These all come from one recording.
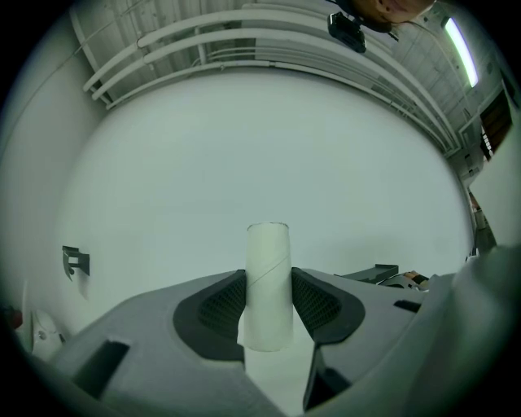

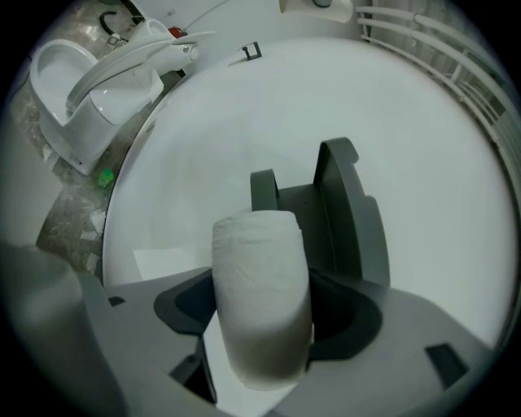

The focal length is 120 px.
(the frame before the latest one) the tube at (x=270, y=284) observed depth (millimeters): 82
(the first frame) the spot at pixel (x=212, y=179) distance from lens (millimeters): 384
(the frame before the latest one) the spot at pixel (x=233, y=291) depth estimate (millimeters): 67
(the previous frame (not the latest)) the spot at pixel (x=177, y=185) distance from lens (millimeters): 371
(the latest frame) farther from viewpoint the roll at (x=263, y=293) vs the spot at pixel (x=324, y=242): spot at pixel (x=324, y=242)
